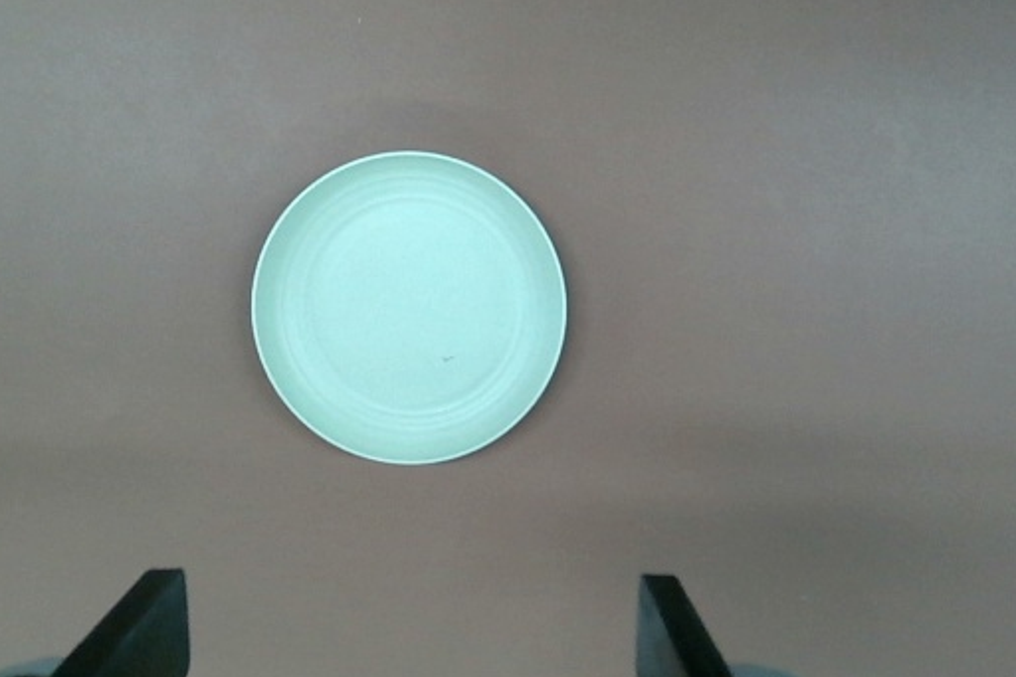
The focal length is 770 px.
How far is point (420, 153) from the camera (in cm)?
54.3
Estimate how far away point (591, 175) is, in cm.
56.8
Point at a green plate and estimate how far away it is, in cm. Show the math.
Pixel: (406, 305)
Edge pixels: (252, 307), (567, 307)
Span in the image = 567 − 252 = 315 px
Actual span ≈ 22.8 cm
Distance from the camera = focal length × actual span ÷ span in the image = 770 × 22.8 ÷ 315 = 55.7 cm
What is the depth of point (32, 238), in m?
0.575
